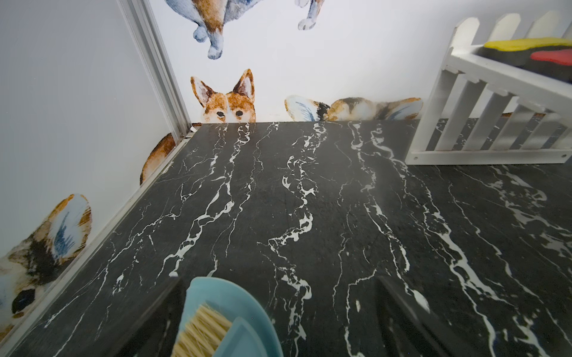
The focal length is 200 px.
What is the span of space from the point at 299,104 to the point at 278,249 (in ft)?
1.07

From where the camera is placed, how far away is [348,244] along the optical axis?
21.6 cm

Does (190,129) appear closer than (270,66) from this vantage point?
No

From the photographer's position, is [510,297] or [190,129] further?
[190,129]

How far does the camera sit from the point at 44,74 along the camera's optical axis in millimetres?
226

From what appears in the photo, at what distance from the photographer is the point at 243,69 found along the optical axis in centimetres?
41.5

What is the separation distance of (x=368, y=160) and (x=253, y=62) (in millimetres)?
286

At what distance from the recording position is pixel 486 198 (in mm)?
247

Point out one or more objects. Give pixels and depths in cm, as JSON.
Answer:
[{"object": "small blue dustpan", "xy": [235, 308], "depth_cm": 16.7}, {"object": "bristle brush", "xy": [201, 327], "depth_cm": 16.1}]

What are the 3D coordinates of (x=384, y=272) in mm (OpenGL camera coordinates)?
(101, -89, -191)

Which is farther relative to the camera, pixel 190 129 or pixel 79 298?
pixel 190 129

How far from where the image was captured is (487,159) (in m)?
0.29

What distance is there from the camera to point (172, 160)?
14.65 inches

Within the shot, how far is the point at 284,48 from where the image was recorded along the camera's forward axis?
38.5cm

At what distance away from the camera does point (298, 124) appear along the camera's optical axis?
0.44m

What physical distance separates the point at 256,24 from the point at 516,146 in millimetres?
454

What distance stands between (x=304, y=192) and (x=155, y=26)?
0.40 metres

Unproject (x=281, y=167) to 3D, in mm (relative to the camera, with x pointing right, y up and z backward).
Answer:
(3, 11, -328)
